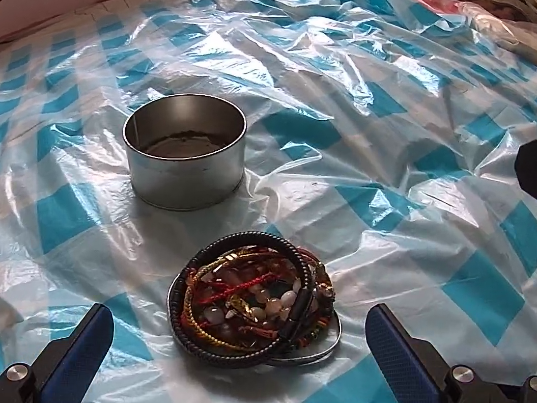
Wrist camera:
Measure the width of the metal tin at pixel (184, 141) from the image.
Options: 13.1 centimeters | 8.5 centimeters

8.5 centimeters

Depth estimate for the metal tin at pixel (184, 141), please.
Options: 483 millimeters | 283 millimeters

283 millimeters

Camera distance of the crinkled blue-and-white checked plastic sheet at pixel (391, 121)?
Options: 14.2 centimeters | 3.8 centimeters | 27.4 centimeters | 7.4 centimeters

27.4 centimeters

